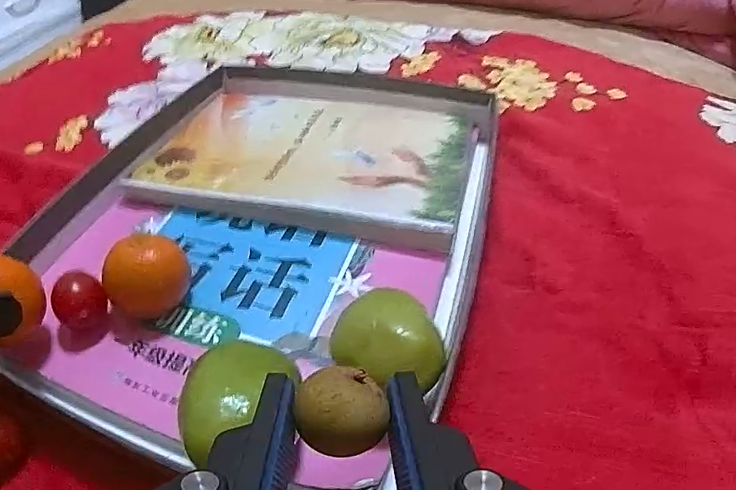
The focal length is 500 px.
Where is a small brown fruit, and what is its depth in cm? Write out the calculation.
Pixel: (341, 409)
Edge pixels: (341, 365), (341, 458)
Span in the image = 458 - 365 = 93 px
Physical span ≈ 2.1 cm
Depth = focal length * physical span / span in the image = 500 * 2.1 / 93 = 11.3 cm
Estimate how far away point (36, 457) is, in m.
0.172
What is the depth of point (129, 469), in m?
0.170
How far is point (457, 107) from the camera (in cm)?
34.4
